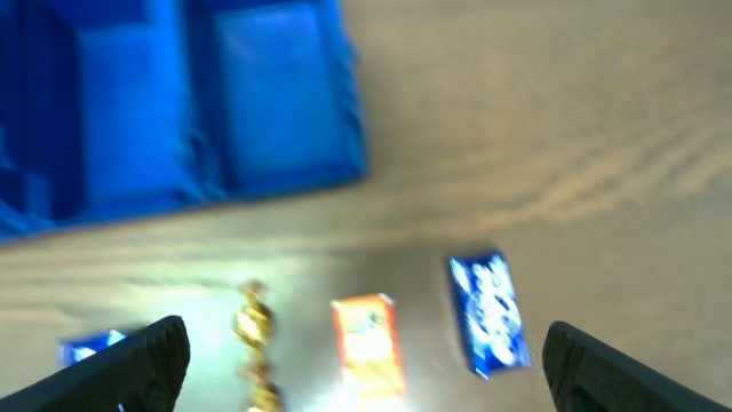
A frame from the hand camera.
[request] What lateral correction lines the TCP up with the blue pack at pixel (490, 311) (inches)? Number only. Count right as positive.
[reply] +3.1
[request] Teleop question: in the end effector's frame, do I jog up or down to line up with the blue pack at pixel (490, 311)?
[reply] down
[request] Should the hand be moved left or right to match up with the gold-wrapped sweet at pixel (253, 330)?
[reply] left
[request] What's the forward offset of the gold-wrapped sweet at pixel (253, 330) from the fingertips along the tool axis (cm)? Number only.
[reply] 10.8
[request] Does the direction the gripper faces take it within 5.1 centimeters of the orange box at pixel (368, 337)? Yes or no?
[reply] No
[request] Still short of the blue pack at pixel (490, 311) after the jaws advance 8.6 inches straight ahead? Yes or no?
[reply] No
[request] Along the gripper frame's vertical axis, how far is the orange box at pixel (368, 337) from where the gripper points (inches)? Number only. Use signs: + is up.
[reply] -4.4
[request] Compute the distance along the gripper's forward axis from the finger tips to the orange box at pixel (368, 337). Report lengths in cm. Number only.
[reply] 11.1
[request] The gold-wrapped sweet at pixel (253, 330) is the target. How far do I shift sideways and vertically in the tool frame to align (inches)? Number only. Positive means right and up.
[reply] -3.0, -4.3
